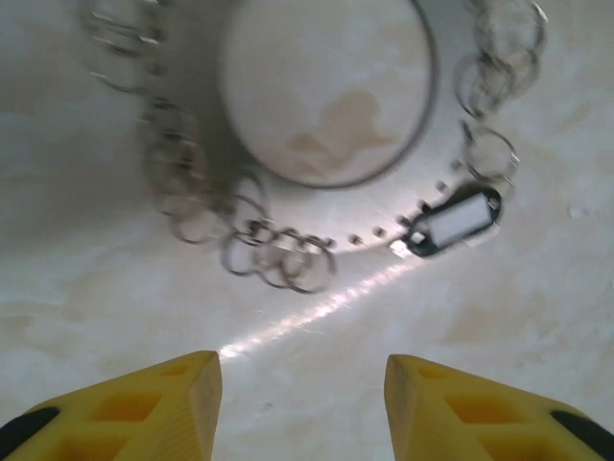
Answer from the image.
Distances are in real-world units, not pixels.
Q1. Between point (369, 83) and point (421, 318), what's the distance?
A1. Roughly 111 millimetres.

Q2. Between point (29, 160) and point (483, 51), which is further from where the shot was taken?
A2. Point (483, 51) is more distant.

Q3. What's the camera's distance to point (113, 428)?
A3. Its depth is about 60 millimetres.

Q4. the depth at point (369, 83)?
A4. The depth is 152 millimetres.

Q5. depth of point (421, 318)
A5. Roughly 183 millimetres.

